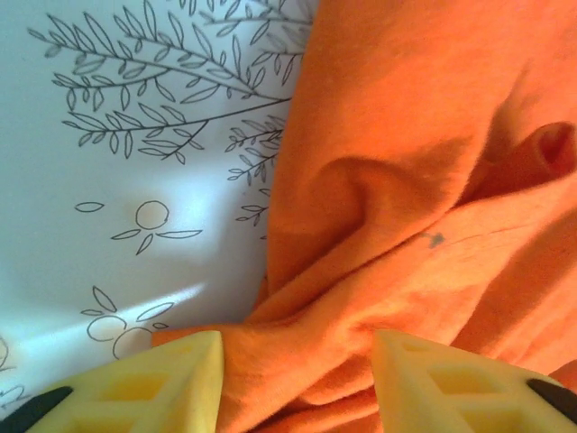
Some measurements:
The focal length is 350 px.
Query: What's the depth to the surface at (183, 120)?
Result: 9 centimetres
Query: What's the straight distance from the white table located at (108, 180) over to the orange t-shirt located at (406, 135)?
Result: 8 centimetres
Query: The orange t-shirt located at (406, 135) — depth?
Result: 9 centimetres
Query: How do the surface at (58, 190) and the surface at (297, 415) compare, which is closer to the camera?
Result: the surface at (58, 190)
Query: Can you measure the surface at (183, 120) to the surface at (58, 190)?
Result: 3 centimetres
